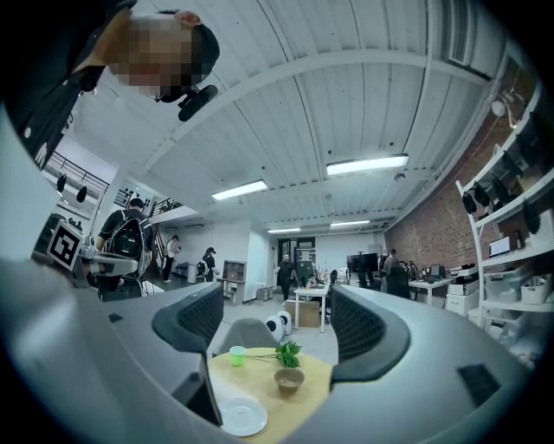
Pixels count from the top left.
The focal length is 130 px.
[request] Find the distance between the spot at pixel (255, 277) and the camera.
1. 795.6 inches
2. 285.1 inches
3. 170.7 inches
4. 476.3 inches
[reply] 3. 170.7 inches
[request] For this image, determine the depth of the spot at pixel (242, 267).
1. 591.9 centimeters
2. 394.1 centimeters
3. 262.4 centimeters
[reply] 2. 394.1 centimeters
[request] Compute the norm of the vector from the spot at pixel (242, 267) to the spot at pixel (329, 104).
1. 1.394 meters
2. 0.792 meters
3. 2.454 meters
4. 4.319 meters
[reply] 4. 4.319 meters
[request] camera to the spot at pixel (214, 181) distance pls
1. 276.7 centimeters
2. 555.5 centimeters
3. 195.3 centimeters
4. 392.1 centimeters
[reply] 1. 276.7 centimeters
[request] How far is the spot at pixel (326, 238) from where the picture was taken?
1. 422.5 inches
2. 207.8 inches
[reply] 2. 207.8 inches
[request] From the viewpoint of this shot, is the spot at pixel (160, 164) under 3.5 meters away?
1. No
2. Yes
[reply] 2. Yes
